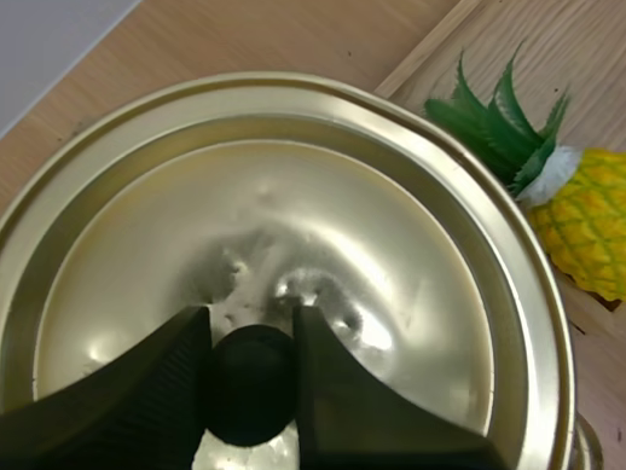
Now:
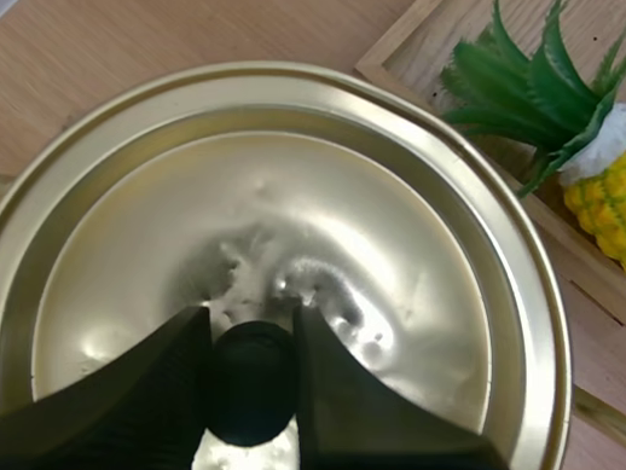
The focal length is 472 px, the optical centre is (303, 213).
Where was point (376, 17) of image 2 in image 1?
[372, 72]
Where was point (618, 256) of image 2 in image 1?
[569, 271]
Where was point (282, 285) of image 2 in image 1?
[283, 289]
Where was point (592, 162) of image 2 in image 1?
[540, 193]
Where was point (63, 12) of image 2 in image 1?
[117, 69]
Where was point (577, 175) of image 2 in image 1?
[530, 204]
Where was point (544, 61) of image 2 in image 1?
[497, 112]
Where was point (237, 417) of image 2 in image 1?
moved
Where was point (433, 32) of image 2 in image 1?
[418, 85]
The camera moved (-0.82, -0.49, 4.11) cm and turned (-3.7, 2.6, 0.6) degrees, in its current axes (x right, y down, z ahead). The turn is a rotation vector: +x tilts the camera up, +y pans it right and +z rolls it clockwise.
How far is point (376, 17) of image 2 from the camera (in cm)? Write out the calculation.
Match in image 1: (372, 72)
Lens distortion: small
Corrected for the turn = (372, 72) rotated by (3.7, -2.6, -0.6) degrees = (350, 38)
Parallax in x = 350 - 376 = -26 px
Pixels from centre = 350 - 303 = 47 px
Depth = (focal length * move right - pixels from centre * move ahead) / parallax = (472 * (-0.82) - 47 * 4.11) / (-26) = (-387.04 - 193.17) / (-26) = -580.21 / (-26) = 22.3 cm
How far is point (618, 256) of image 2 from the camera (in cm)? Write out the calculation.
Match in image 1: (569, 271)
Lens distortion: small
Corrected for the turn = (569, 271) rotated by (3.7, -2.6, -0.6) degrees = (541, 237)
Parallax in x = 541 - 618 = -77 px
Pixels from centre = 541 - 303 = 238 px
Depth = (focal length * move right - pixels from centre * move ahead) / parallax = (472 * (-0.82) - 238 * 4.11) / (-77) = (-387.04 - 978.18) / (-77) = -1365.22 / (-77) = 17.7 cm
